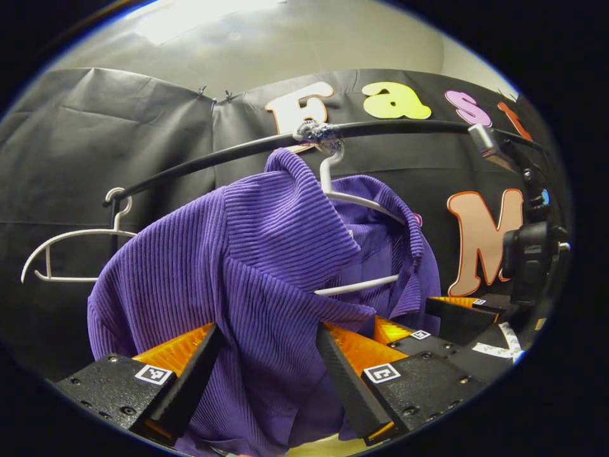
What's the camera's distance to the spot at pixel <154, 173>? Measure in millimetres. 440 mm
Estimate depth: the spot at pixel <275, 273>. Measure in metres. 0.112 m
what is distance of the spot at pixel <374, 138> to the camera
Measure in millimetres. 496 mm
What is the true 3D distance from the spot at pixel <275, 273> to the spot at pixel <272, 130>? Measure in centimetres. 64.5 cm
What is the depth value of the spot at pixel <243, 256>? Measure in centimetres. 11.4 cm
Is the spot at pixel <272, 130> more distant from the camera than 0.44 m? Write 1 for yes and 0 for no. 1
